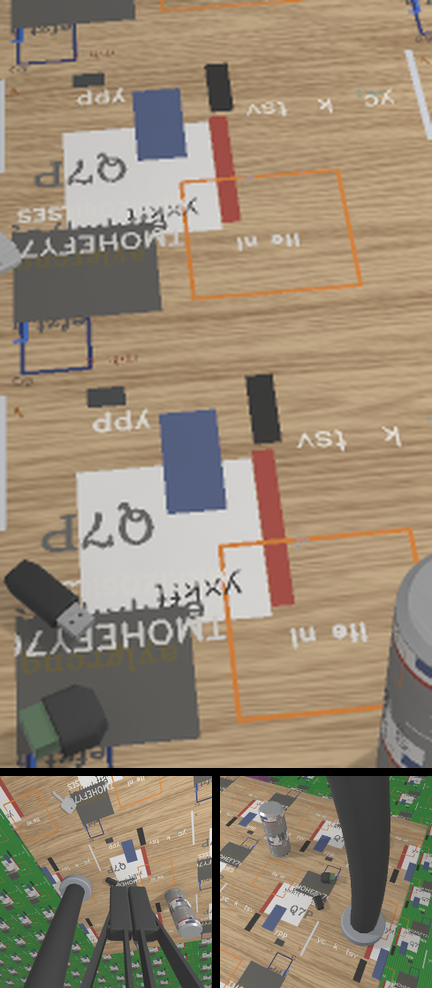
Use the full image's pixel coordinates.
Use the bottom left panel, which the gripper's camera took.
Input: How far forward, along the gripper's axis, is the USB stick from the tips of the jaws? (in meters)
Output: 0.285m
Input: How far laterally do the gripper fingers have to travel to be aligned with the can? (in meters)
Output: Right by 0.157m
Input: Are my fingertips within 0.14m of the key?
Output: No
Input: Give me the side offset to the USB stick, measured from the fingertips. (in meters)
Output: Left by 0.008m
